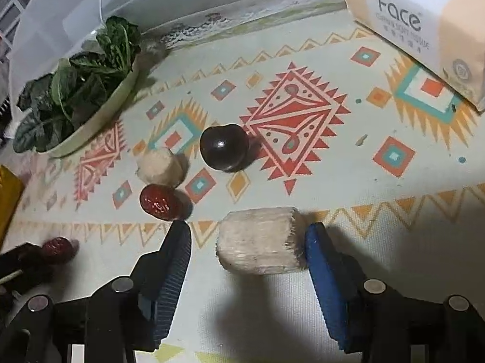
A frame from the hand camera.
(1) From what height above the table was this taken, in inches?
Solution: 5.0
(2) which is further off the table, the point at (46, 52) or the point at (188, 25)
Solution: point at (46, 52)
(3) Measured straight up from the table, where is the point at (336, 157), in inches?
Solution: 0.0
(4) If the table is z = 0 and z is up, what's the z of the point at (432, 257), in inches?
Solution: 0.0
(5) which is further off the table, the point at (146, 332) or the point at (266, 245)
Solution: point at (146, 332)
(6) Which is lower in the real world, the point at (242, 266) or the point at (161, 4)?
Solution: point at (242, 266)
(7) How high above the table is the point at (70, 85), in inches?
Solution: 2.3
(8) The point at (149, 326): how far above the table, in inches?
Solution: 2.4
